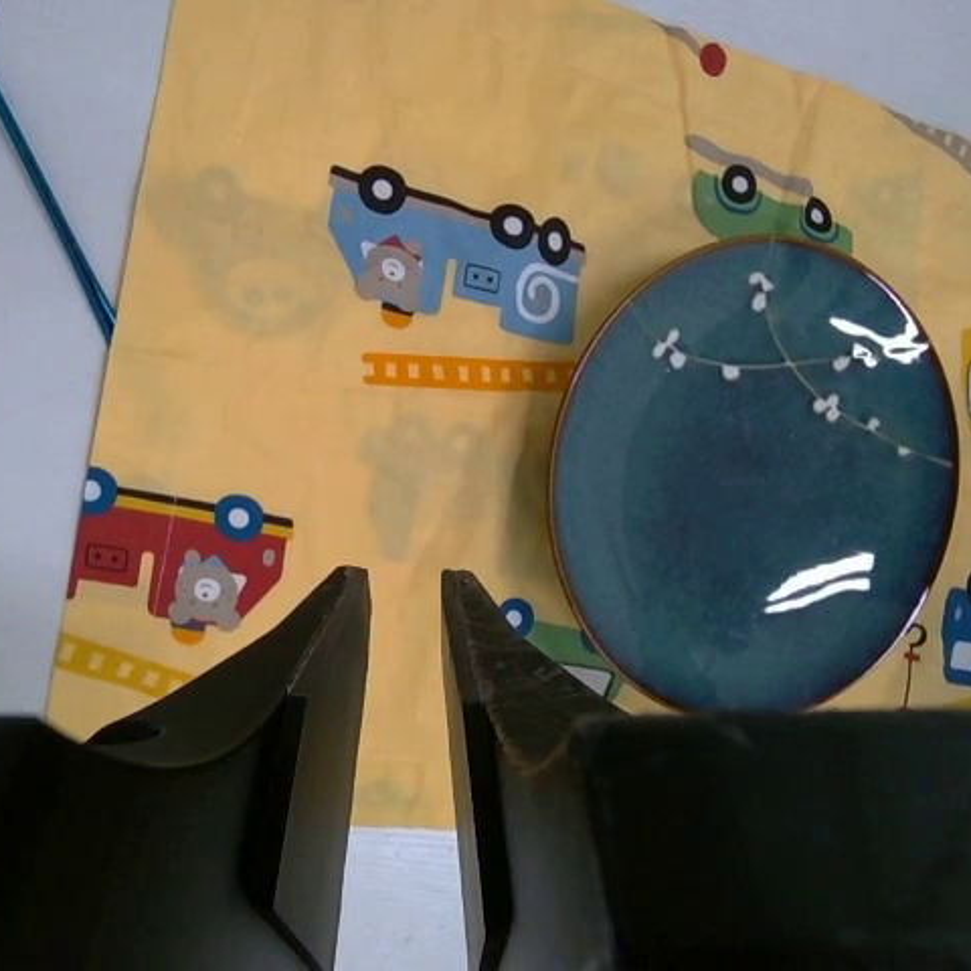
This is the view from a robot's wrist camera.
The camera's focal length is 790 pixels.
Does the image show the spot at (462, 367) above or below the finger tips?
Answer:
Above.
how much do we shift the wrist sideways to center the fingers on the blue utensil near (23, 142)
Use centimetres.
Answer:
Left by 13.7 cm.
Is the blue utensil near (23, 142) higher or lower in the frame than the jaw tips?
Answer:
Higher.
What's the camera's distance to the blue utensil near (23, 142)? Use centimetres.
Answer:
27.6 cm.
